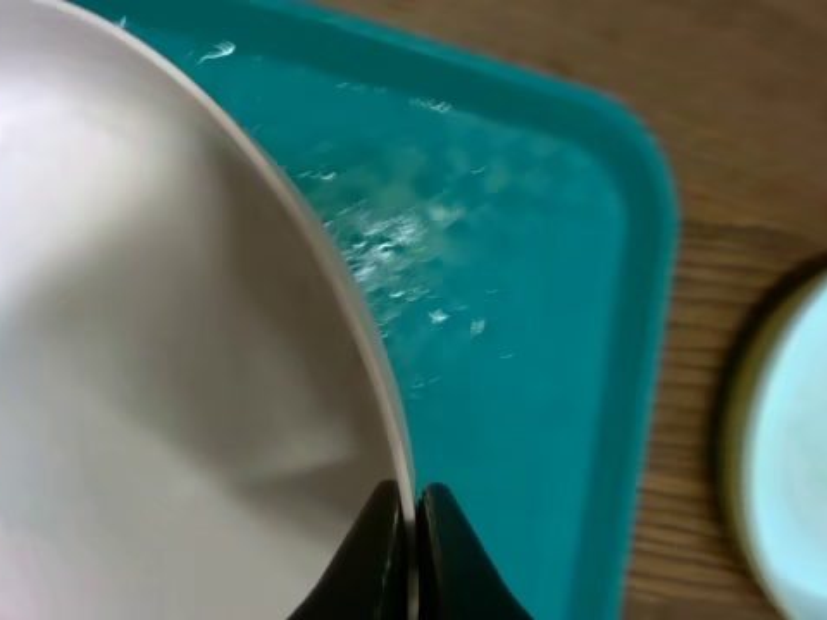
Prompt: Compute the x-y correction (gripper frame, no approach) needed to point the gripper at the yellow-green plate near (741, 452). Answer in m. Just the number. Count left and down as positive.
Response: -0.143, 0.085

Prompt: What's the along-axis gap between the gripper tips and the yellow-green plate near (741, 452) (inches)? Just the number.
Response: 4.8

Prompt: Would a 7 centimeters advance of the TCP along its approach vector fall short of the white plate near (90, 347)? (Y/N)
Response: N

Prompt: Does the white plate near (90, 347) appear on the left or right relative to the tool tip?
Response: left

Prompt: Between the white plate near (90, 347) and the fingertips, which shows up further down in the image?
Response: the fingertips

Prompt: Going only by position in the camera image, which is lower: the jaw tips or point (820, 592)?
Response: point (820, 592)

